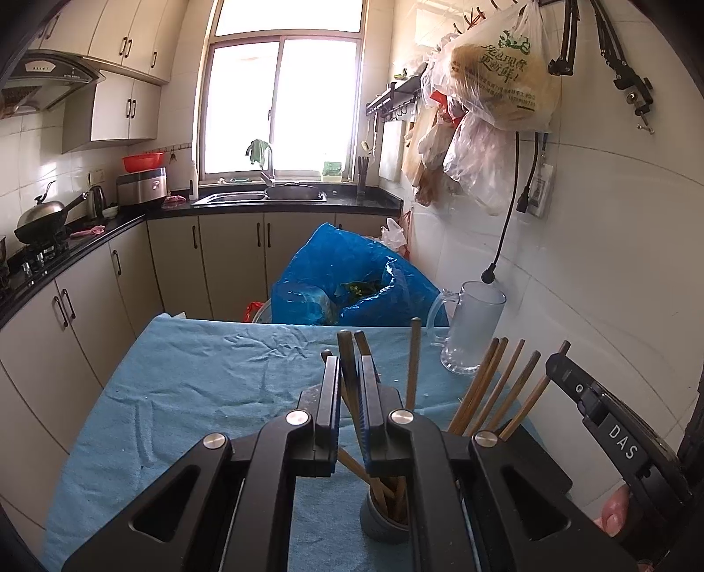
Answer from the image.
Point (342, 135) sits 1.7 meters from the camera.
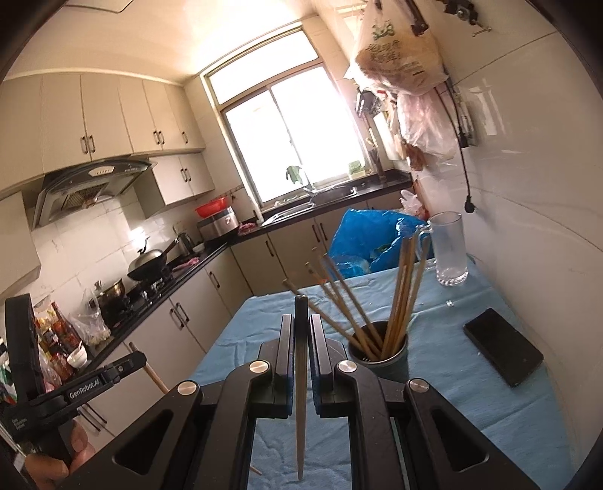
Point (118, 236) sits 1.4 meters from the camera.
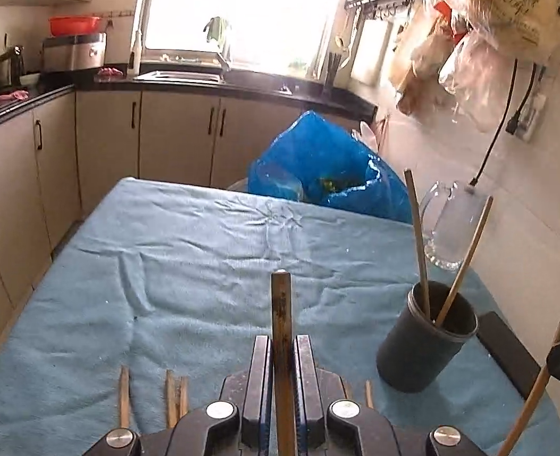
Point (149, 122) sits 1.4 meters from the camera.
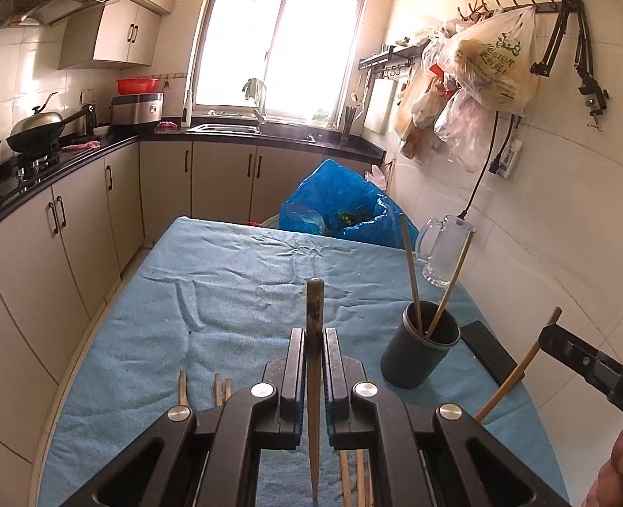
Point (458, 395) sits 0.3 meters from the camera.
